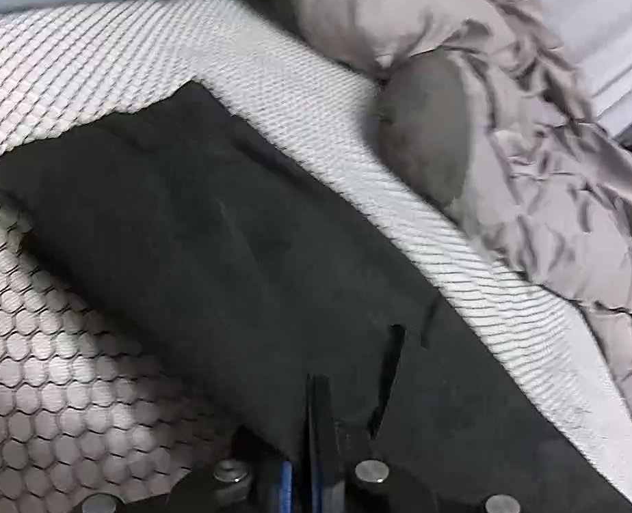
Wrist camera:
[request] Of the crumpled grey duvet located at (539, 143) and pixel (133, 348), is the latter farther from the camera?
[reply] No.
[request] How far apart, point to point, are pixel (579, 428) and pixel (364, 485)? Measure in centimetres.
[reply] 43.5
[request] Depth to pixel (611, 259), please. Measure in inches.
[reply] 20.4
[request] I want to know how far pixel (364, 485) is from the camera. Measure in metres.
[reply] 0.074
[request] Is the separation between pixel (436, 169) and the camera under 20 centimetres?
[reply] No.
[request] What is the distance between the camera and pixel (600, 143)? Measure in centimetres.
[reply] 62.1
